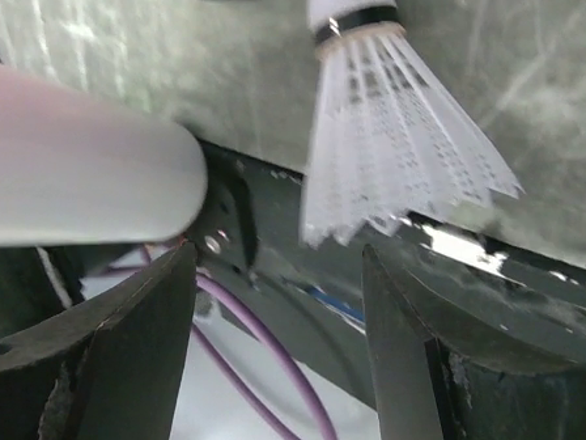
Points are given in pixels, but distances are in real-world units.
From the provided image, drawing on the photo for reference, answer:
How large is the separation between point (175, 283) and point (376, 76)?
0.079 metres

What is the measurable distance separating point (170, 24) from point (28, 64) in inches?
9.30

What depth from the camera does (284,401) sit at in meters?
0.336

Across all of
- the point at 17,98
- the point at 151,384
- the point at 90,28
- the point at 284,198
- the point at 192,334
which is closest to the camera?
the point at 151,384

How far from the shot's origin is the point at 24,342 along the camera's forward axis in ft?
0.259

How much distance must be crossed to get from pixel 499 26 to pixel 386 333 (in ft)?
0.288

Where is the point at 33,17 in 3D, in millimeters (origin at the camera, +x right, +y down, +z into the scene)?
(-188, -146, 363)

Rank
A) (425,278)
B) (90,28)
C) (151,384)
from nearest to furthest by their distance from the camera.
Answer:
1. (151,384)
2. (425,278)
3. (90,28)

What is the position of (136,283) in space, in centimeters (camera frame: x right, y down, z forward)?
(-3.3, 1.3, 11.0)

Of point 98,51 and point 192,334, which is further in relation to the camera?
point 192,334

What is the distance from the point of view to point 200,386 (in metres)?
0.448

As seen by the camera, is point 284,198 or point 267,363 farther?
point 267,363

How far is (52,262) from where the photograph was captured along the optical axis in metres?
0.265

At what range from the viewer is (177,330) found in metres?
0.125

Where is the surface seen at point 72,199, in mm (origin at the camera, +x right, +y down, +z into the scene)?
(-85, -8, 198)

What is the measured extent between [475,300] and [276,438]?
23.9 cm

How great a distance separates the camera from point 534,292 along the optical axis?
6.50 inches

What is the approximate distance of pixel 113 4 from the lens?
10.85 inches

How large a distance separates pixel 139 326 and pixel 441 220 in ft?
0.383

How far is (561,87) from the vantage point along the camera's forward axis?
13.0cm

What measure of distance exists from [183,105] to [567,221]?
193 mm

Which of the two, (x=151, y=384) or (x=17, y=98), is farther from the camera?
(x=17, y=98)

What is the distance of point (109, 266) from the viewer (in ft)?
0.973
